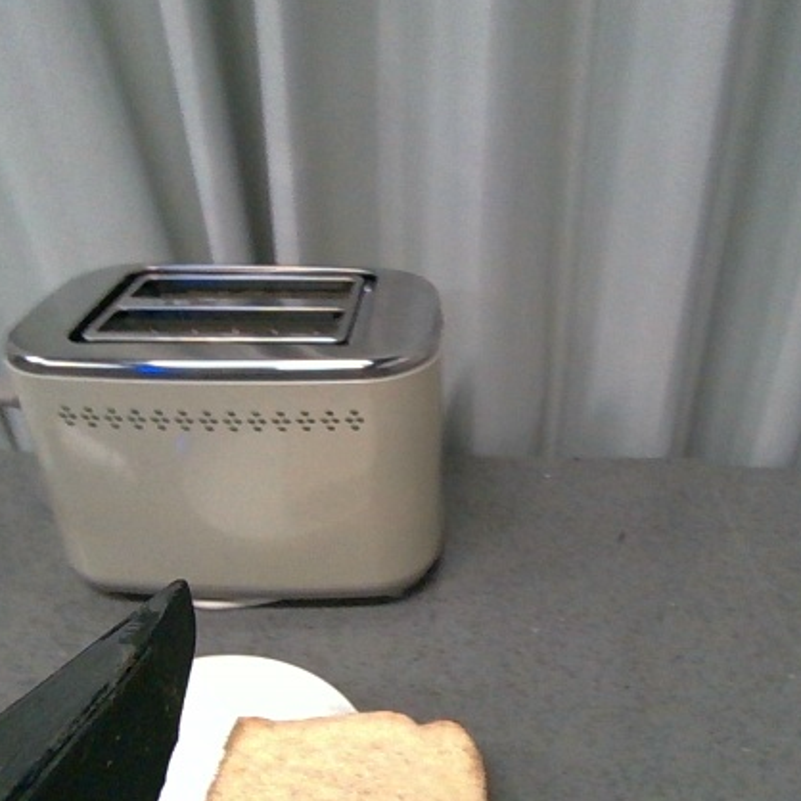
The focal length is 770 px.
What left/right and up/down correction puts the plate at (230, 688) dead ahead of the jaws? Measure in centimetres.
=> Left: 12.2 cm; down: 27.3 cm
Would the gripper have to move left or right to meet the toaster at (234, 420)?
=> Left
I'd like the distance from the camera to the bread at (372, 796). Measure in centimetres.
=> 35.1 cm
how do i move the hand so it points straight at the bread at (372, 796), left/right and up/down
Measure in centimetres.
=> Left: 3.5 cm; down: 25.2 cm
How far forward of the tool tip is the toaster at (234, 420), along the tool axis? Measure in centimetres.
=> 28.7 cm
